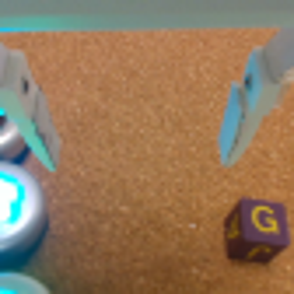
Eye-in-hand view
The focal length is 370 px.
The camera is 26 cm above the table.
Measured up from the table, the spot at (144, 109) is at 0 cm.
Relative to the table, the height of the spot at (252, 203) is 3 cm.
